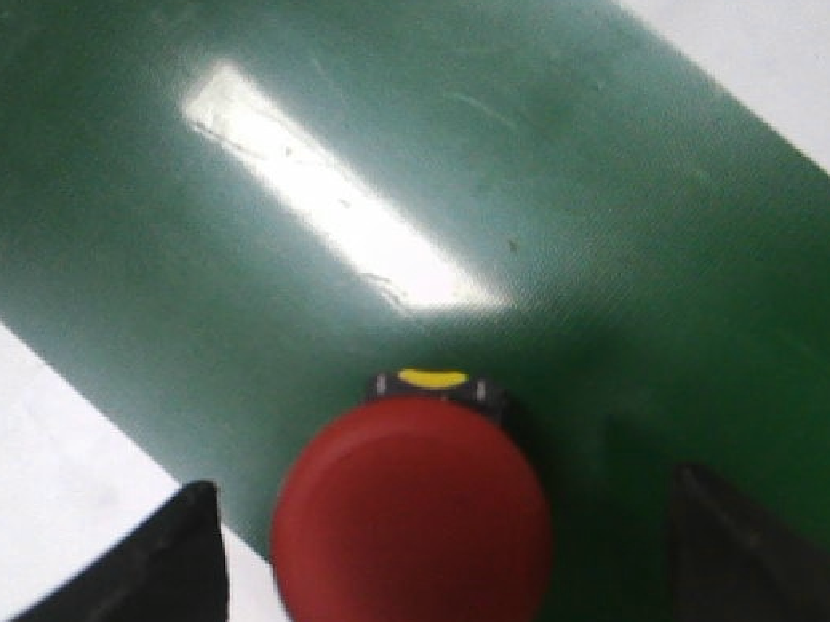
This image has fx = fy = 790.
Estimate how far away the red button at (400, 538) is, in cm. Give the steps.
Actual span ≈ 4.4 cm
Edges: (281, 499), (545, 587)
Span in pixels = sqrt((545 - 281)^2 + (587 - 499)^2) = 278 px
Depth = focal length * actual span / span in pixels = 790 * 4.4 / 278 = 12.5 cm
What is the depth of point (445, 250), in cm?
18.1
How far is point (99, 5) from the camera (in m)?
0.190
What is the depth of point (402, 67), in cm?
18.4
